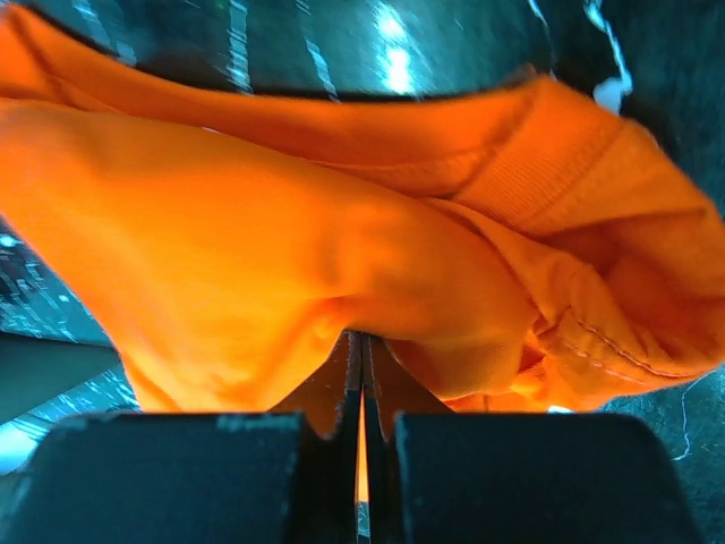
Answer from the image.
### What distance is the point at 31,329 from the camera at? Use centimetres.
Roughly 36.1 centimetres.

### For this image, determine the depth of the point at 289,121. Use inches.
Roughly 5.3 inches.

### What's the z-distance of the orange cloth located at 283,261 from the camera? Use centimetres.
Roughly 12.5 centimetres.

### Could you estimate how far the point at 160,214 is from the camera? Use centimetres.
Roughly 12.8 centimetres.

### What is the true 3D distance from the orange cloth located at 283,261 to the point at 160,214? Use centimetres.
Roughly 3.9 centimetres.

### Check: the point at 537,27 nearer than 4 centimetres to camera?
No.

